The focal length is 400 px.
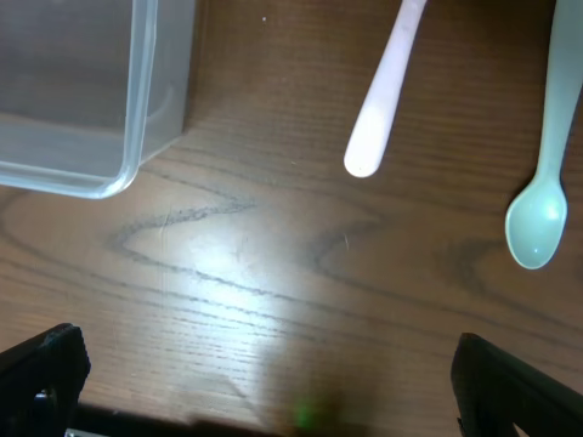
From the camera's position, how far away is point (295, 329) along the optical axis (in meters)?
0.288

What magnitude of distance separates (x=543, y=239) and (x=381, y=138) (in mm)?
115

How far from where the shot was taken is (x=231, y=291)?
0.282 metres

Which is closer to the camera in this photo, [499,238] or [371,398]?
[499,238]

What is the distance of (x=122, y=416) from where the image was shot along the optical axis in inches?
12.85

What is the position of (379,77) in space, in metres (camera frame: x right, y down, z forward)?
(0.050, -0.081, 0.230)

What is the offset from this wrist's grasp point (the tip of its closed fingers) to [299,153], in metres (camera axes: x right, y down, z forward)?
(0.012, -0.075, 0.154)

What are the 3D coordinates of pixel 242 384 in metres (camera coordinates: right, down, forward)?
(-0.039, 0.130, 0.307)

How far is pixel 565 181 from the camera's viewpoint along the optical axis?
245mm

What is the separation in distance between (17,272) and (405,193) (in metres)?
0.289

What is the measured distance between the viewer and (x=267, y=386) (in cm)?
30.6

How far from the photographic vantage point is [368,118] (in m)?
0.236

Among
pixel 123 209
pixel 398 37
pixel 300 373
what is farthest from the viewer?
pixel 300 373

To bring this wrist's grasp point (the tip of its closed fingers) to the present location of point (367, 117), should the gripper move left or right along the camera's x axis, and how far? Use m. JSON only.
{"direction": "right", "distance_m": 0.051}

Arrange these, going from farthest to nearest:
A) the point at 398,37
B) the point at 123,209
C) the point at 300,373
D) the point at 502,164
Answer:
the point at 300,373
the point at 123,209
the point at 502,164
the point at 398,37

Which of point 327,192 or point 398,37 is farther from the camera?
point 327,192

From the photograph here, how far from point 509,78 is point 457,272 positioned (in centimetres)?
12.2

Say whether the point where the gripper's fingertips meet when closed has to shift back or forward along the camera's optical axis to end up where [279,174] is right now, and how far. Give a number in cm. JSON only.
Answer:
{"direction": "forward", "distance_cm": 15.9}

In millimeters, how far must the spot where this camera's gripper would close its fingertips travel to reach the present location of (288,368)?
220

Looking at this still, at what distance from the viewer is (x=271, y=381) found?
305mm

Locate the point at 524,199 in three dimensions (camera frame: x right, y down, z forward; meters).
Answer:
(0.138, -0.011, 0.243)

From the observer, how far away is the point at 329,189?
25.5 cm

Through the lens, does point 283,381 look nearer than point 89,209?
No

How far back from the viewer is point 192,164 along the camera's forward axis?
0.254 meters

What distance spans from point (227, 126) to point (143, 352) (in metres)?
0.190

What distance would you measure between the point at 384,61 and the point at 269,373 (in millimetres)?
232

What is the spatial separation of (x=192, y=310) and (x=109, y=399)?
0.396ft
